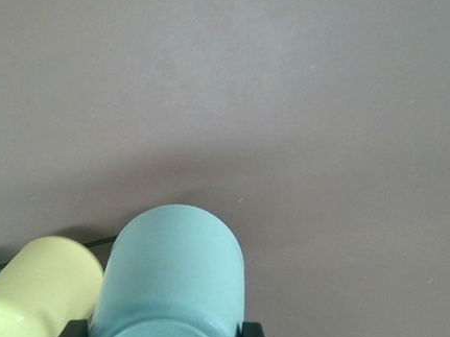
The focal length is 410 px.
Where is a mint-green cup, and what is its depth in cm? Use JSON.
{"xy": [170, 329], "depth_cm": 13.5}
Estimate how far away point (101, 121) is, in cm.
37.2
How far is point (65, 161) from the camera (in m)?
0.38
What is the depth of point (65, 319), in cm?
25.9
